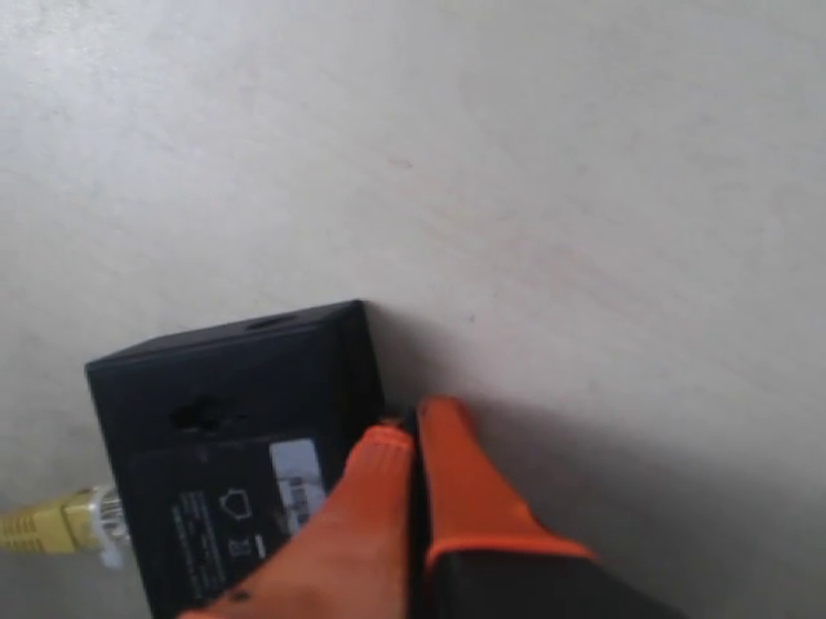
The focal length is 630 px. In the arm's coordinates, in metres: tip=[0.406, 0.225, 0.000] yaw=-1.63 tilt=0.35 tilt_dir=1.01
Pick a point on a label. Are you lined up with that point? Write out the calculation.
Label: pixel (298, 471)
Going straight down, the gripper lands at: (435, 436)
Gap right in the picture ~ -0.015 m
Gap up in the picture ~ 0.005 m, ignoring height (the point only appears below the landing spot because of the viewpoint)
Picture right, in the arm's axes = (cos(yaw), sin(yaw)) = (cos(-1.63), sin(-1.63)) = (-0.059, -0.998)
Picture up, in the arm's axes = (-sin(yaw), cos(yaw)) = (0.998, -0.059)
Move = gap right * picture right + gap up * picture up = -0.015 * (-0.059, -0.998) + 0.005 * (0.998, -0.059) = (0.006, 0.015) m
Goal = tip + move = (0.406, 0.225) + (0.006, 0.015) = (0.412, 0.240) m
Length of the move = sqrt(0.006**2 + 0.015**2) = 0.016 m
Lined up (within 0.02 m)? 0.016 < 0.02, so yes
